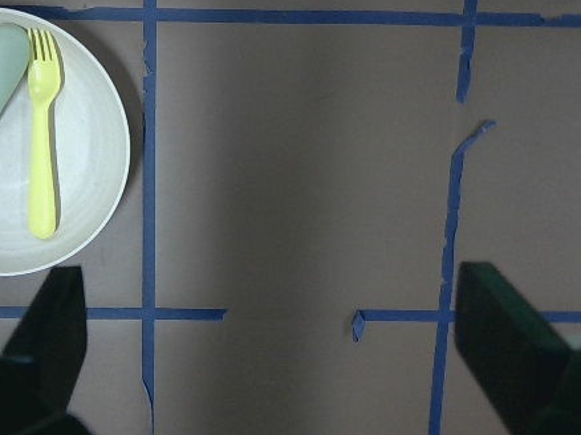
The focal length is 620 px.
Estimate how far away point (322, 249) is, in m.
0.49
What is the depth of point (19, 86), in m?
0.47
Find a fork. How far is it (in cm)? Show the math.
Position in the image: (44, 69)
Opposite edges: (44, 29), (44, 238)
Size in the image = 238 - 29 = 209 px
Actual size: about 15.8 cm
Depth = focal length * actual size / size in the image = 620 * 15.8 / 209 = 46.9 cm
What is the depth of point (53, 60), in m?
0.45
